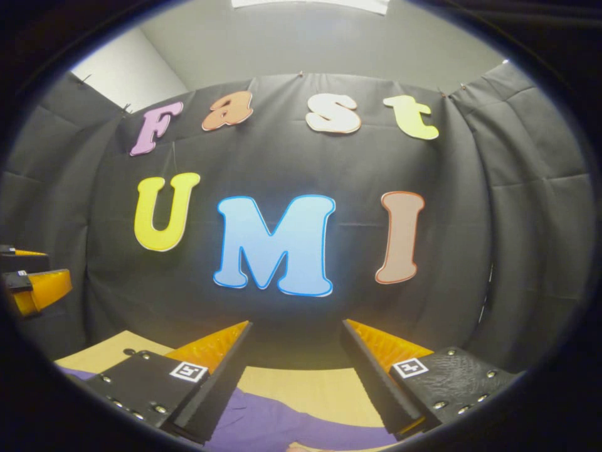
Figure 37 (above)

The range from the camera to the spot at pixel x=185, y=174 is 58.9 cm.
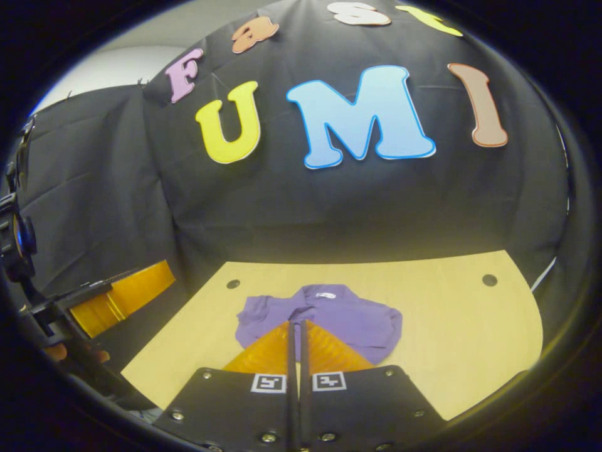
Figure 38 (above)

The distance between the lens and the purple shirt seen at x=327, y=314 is 46.0 cm.
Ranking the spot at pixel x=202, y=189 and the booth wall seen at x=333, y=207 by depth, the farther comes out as the spot at pixel x=202, y=189.
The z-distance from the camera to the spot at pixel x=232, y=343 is 41.3 cm.
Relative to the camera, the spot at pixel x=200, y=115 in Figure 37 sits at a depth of 62.3 cm.
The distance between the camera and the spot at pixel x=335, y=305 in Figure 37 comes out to 51.3 cm.
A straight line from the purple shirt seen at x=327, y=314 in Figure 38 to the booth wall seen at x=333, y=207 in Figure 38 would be 32.9 cm long.
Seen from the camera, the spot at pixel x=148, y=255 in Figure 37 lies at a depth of 57.1 cm.
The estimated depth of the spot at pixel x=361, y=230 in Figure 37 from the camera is 52.5 cm.
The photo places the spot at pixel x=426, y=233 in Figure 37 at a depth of 53.5 cm.
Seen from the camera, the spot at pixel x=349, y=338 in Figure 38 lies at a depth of 35.8 cm.
